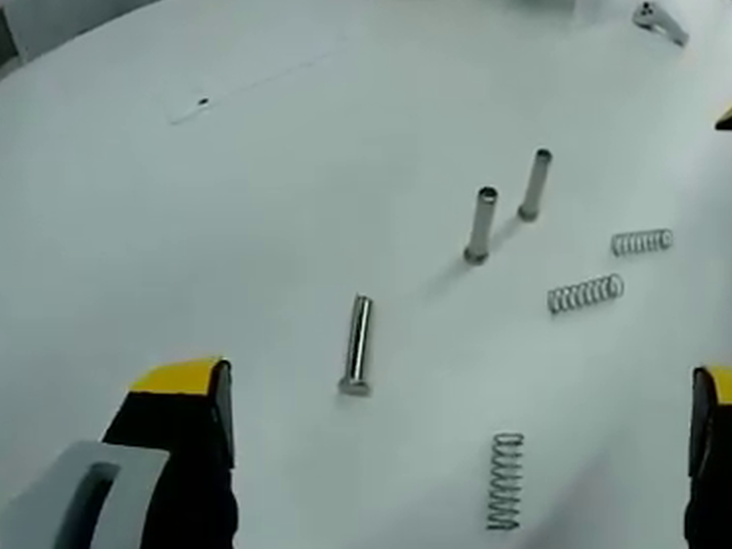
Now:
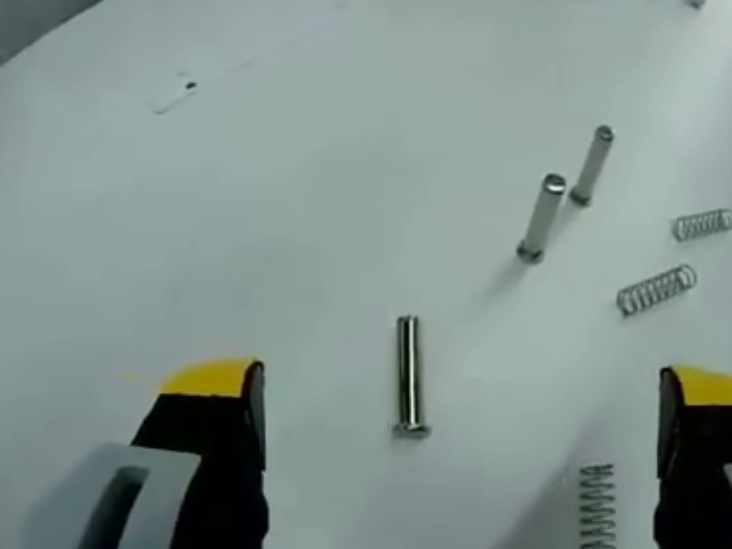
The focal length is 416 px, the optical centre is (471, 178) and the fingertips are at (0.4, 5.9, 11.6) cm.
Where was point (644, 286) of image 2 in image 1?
[571, 289]
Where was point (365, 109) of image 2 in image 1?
[354, 131]
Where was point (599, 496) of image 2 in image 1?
[508, 464]
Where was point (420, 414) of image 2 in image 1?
[363, 372]
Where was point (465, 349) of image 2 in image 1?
[408, 328]
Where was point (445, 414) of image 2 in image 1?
[385, 378]
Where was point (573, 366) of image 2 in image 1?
[501, 352]
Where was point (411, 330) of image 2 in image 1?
[365, 307]
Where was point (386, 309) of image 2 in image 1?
[348, 292]
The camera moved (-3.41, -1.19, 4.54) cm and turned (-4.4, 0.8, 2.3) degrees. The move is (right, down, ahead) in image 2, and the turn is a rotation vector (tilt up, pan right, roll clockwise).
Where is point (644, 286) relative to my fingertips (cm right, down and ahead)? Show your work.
Match in image 1: (571, 289)
Lens distortion: too large to triangulate
Estimated depth ≈ 21.7 cm
Right of the camera ≈ 9.8 cm
Down from the camera ≈ 6.1 cm
From the fingertips = (right, down, depth) − fingertips = (9.8, 6.1, 21.7) − (0.4, 5.9, 11.6) = (9.4, 0.2, 10.1) cm
Between the fingers? no
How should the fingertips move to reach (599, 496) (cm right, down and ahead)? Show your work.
Match in image 1: (508, 464)
Lens distortion: too large to triangulate
Estimated depth ≈ 14.1 cm
Right of the camera ≈ 5.8 cm
Down from the camera ≈ 14.4 cm
From the fingertips = (right, down, depth) − fingertips = (5.8, 14.4, 14.1) − (0.4, 5.9, 11.6) = (5.4, 8.5, 2.5) cm
Between the fingers? no
